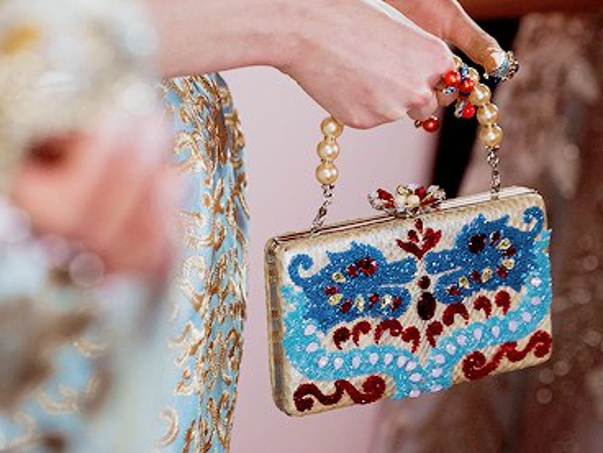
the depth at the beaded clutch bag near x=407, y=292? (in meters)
About 1.24 meters.
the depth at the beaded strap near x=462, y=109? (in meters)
About 1.21 meters.
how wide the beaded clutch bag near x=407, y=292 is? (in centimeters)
It measures about 18 centimeters.
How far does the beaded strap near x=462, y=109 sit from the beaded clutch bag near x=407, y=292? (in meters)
Roughly 0.12 meters in a straight line.
